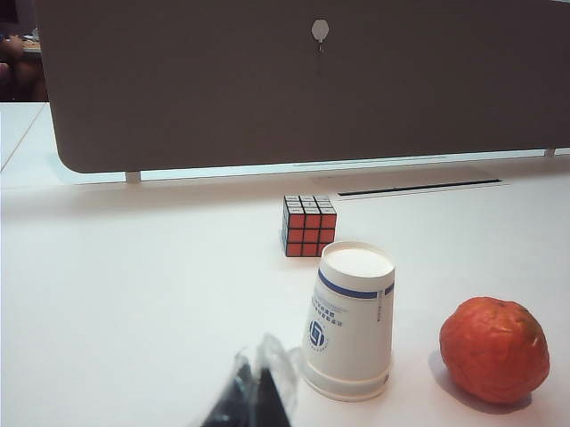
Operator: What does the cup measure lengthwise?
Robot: 0.116 metres
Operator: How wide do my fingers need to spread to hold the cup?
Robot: 0.062 metres
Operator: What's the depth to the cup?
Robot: 0.283 metres
